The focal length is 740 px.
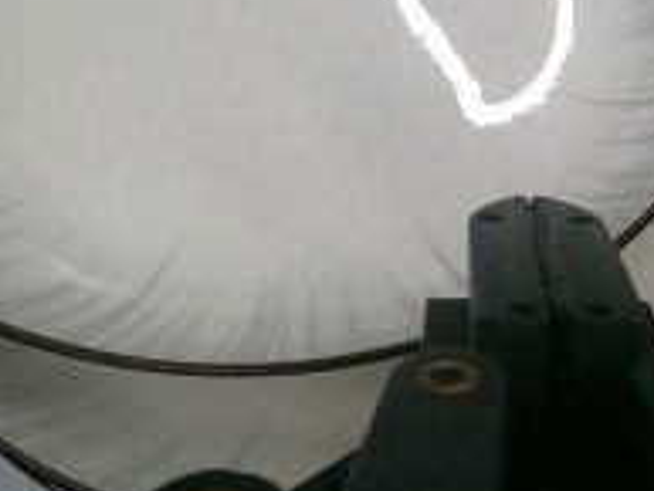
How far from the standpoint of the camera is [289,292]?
148mm

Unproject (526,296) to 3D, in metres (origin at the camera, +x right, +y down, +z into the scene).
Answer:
(0.023, 0.006, 0.081)

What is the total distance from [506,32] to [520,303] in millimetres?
105

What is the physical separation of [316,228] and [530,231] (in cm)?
6.8

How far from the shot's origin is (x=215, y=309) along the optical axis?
0.478ft

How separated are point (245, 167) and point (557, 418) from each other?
0.108 m

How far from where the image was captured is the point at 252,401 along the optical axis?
128mm

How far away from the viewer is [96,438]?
116 millimetres

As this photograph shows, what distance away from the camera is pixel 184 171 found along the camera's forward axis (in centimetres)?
17.3

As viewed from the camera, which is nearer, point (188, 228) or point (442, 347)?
point (442, 347)

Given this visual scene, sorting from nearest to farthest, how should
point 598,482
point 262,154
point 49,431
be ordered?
point 598,482 → point 49,431 → point 262,154

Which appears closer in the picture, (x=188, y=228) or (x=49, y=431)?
(x=49, y=431)

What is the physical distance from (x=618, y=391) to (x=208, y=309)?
90 millimetres

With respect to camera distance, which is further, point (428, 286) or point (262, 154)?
point (262, 154)

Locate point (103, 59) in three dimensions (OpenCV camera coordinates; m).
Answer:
(-0.051, -0.044, 0.187)

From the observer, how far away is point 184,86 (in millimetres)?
181

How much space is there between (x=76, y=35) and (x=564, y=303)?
0.497ft

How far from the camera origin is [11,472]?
5.88 inches

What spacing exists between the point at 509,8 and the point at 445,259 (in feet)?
0.207

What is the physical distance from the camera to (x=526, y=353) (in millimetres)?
77

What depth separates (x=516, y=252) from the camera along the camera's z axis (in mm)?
91

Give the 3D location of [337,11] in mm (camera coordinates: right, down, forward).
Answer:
(3, -55, 175)

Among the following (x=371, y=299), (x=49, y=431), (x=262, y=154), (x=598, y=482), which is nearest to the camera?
(x=598, y=482)
